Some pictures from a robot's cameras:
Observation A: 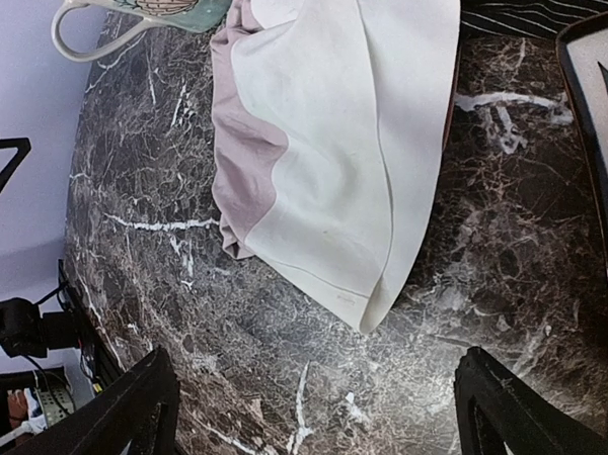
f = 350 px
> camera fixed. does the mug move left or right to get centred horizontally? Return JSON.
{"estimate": "right"}
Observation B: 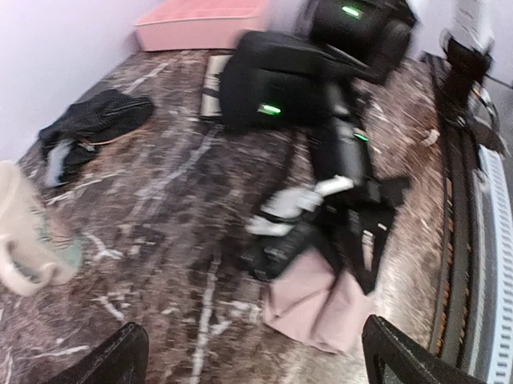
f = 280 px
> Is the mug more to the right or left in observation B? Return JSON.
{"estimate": "left"}
